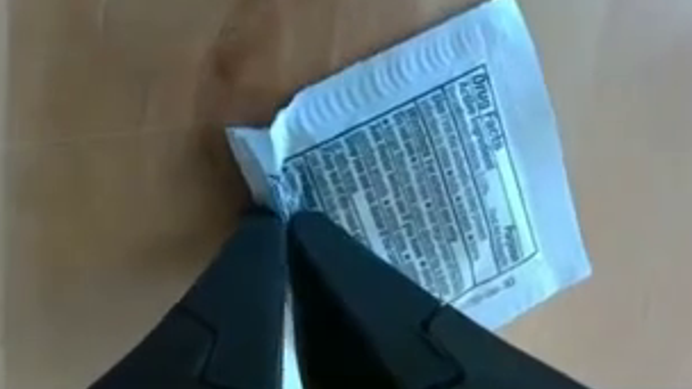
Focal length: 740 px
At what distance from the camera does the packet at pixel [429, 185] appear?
108 millimeters
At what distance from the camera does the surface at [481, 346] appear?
72 millimeters
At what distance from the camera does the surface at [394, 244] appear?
110 millimeters
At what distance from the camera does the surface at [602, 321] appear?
136 millimeters
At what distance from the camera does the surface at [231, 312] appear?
74 millimeters
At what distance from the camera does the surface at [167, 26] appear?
89 millimeters
